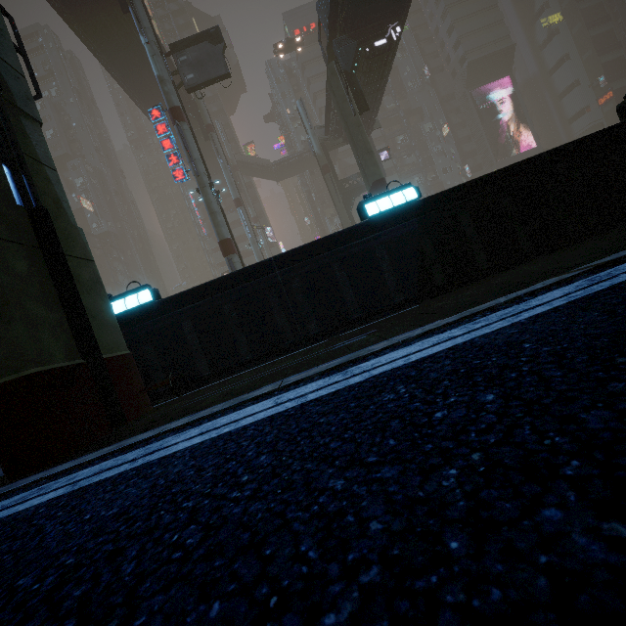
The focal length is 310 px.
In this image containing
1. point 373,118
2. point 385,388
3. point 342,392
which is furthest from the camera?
point 373,118

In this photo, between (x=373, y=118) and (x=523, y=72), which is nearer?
(x=373, y=118)

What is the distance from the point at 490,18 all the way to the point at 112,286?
87.6 m

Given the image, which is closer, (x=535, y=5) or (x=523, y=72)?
(x=535, y=5)

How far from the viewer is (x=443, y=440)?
3.41 feet

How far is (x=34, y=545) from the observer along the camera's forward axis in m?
1.48

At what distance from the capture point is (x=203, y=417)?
3043 mm

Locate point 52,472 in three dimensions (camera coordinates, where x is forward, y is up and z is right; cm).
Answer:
(307, -157, -256)

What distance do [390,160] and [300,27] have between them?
96.7 ft

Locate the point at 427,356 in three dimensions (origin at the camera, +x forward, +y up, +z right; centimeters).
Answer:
(215, -30, 79)

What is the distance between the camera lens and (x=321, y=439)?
1432 millimetres

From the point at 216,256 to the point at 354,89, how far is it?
45015mm

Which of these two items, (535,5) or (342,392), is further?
(535,5)

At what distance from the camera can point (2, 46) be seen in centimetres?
544

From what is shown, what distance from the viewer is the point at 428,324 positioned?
11.4 ft

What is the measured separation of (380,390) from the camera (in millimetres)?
1812

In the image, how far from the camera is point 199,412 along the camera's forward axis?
11.4 feet

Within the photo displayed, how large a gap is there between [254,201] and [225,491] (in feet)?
213

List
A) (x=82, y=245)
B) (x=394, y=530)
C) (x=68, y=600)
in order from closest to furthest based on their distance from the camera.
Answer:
(x=394, y=530)
(x=68, y=600)
(x=82, y=245)

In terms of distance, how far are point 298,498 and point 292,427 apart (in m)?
0.72

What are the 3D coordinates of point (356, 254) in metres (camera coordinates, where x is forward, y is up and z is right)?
(6.31, 1.17, 0.88)

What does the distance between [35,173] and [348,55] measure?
21985mm

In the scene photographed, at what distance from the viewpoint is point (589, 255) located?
4012 mm
